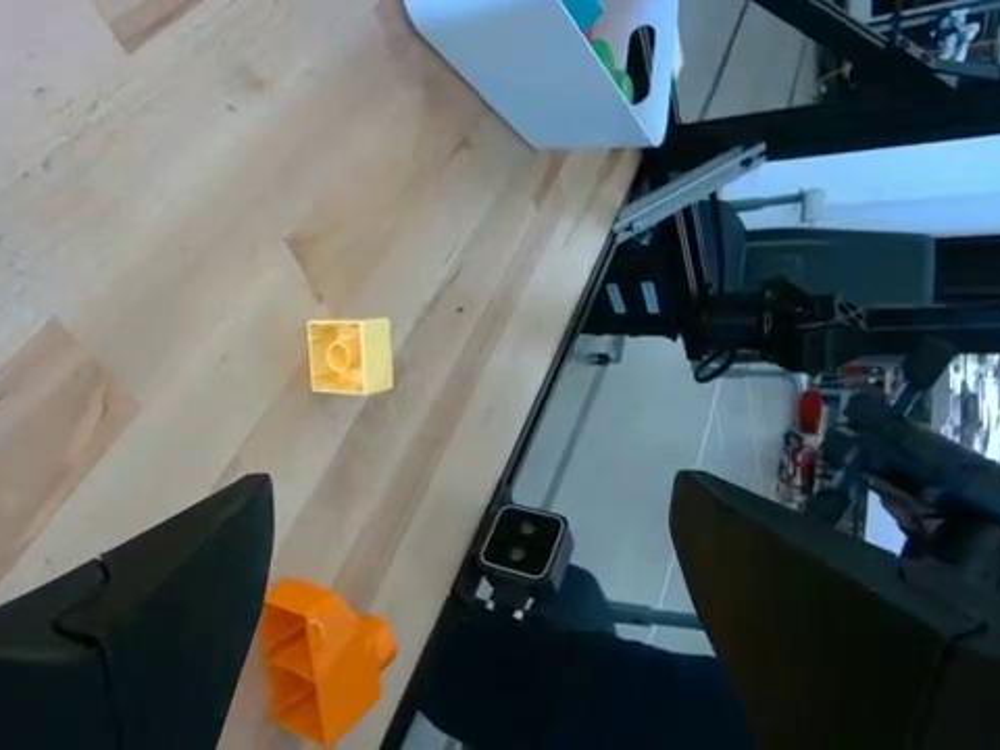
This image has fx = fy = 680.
2 in wide hole, the yellow brick at pixel <351, 355> pass or not
(Y/N)
=> Y
How far apart, point to point, are the yellow brick at pixel <351, 355> and the orange brick at pixel <319, 651>? In inches, please. Digits only.
=> 4.8
How far is the yellow brick at pixel <351, 355> from me, looking through this camera? In inches, please. Digits only.
=> 11.4
How much distance separates the camera from the orange brick at pixel <319, 651>? In inches, please. Digits only.
=> 10.7
